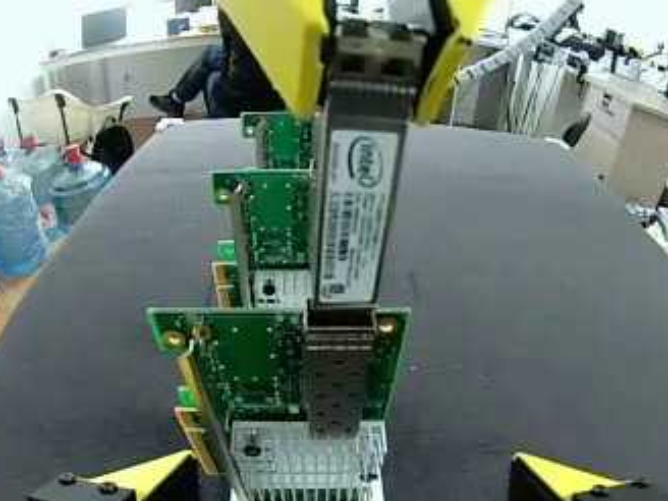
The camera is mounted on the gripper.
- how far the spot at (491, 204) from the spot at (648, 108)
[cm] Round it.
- I'd say 171 cm.
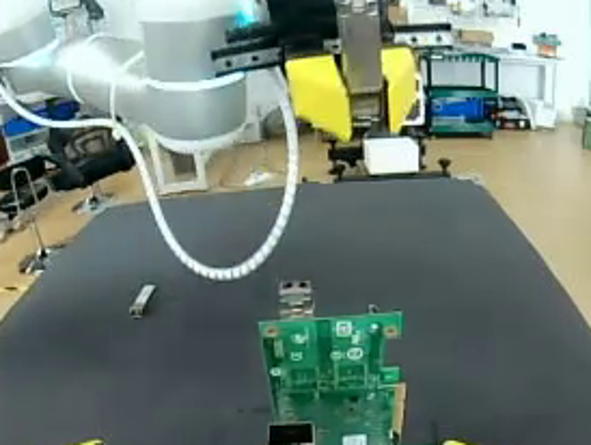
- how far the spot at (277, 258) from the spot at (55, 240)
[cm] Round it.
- I'd say 260 cm.
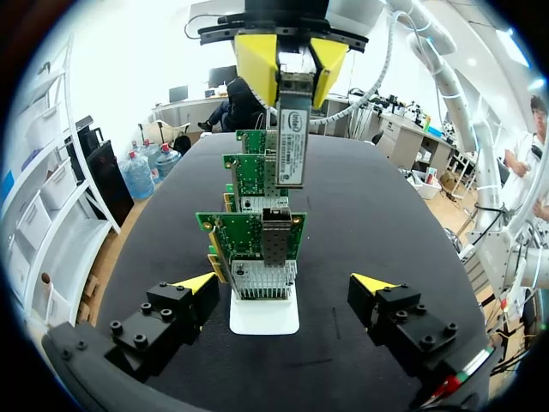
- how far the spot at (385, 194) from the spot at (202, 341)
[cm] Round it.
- I'd say 46 cm.
